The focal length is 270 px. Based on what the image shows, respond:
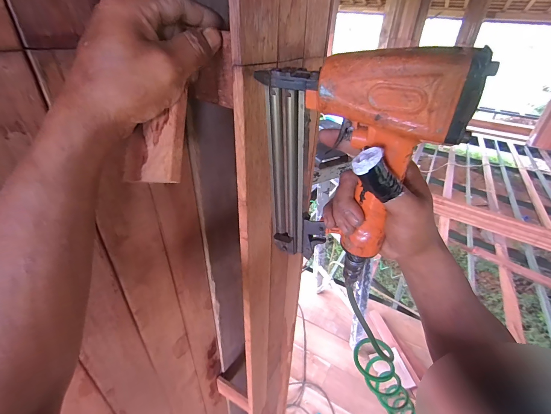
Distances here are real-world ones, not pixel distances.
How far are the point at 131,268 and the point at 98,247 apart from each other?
56 millimetres

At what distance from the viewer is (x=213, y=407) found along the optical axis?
682mm

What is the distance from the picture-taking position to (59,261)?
0.198m

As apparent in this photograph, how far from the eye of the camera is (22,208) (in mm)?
185

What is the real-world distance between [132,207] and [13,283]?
15.5cm

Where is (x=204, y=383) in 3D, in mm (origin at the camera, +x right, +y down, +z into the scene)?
(-150, 383, 611)

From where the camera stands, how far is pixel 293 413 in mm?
1280

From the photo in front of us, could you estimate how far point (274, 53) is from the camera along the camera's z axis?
27.5 centimetres

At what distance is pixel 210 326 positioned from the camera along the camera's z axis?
56.0 centimetres

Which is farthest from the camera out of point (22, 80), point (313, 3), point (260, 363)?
point (260, 363)

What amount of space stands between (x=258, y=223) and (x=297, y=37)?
22.1 centimetres

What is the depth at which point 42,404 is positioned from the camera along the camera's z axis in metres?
0.195

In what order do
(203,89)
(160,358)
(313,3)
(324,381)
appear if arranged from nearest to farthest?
(203,89) < (313,3) < (160,358) < (324,381)

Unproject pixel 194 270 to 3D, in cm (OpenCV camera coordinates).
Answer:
(-13.1, 10.6, 46.6)

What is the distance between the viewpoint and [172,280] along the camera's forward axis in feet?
1.382

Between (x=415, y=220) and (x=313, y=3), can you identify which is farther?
(x=313, y=3)

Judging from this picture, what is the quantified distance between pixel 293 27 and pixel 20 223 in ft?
0.959

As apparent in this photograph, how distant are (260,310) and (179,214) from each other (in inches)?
8.21

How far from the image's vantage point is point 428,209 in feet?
0.746

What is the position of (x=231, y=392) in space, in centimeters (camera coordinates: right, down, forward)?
(-9.8, 43.3, 65.1)

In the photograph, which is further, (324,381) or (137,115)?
(324,381)

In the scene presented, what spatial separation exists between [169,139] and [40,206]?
0.315ft

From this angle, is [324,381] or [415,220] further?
[324,381]
